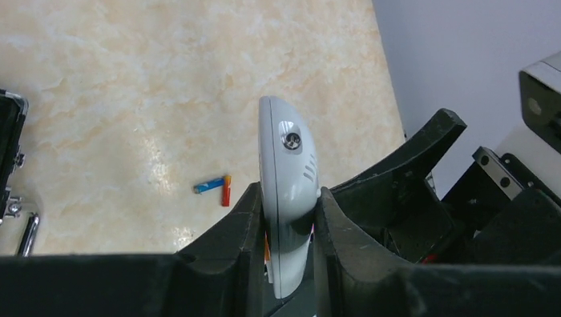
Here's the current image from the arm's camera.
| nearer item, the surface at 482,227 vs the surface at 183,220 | The surface at 482,227 |
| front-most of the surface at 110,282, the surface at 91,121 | The surface at 110,282 |
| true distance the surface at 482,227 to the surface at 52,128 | 400 millimetres |
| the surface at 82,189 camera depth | 379 millimetres |
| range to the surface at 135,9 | 426 millimetres |
